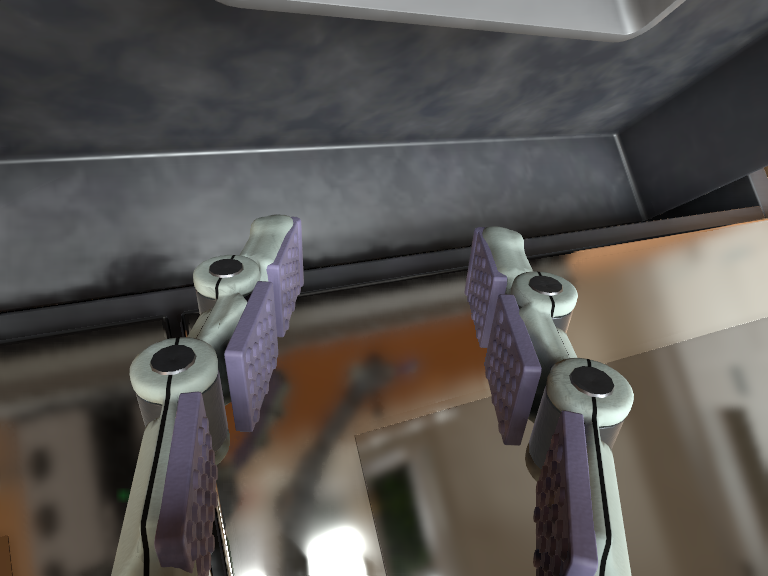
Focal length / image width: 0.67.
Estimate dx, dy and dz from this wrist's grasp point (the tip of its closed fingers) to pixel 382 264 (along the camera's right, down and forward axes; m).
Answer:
(-0.001, -0.016, 0.217)

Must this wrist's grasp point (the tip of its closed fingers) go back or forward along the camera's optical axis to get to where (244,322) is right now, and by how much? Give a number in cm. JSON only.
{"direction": "back", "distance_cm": 3.4}

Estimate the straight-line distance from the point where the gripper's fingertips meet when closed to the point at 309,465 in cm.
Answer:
17.0

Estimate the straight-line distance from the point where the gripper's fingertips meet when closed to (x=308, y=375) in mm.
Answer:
162

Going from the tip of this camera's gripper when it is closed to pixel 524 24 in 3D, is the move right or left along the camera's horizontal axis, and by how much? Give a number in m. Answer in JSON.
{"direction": "right", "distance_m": 0.071}

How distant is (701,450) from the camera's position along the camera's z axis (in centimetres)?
37.8

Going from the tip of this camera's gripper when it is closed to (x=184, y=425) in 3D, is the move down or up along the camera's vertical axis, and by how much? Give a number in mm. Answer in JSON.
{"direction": "down", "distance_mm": 22}

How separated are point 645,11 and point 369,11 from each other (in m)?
0.168

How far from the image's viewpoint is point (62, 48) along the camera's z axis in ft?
0.987

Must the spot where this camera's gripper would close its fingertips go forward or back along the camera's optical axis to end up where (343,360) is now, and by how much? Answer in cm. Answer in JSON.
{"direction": "forward", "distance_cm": 15.8}

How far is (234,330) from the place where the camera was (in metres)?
0.104

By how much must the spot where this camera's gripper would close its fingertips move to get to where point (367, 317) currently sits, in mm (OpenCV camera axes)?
(-10, 18, 170)

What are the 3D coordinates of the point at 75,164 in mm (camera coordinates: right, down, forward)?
(-240, -96, 409)

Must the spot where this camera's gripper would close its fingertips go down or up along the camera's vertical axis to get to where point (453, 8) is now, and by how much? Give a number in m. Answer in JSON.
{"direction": "up", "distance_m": 0.132}

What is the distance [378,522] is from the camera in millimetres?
281

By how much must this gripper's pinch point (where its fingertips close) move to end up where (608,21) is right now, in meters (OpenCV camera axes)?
(0.126, -0.149, 0.154)

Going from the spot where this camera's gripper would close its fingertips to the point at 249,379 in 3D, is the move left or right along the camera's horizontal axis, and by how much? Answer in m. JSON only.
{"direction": "left", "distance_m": 0.027}

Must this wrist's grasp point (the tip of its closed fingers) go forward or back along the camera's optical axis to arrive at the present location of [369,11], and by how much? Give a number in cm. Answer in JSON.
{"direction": "forward", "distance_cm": 9.0}
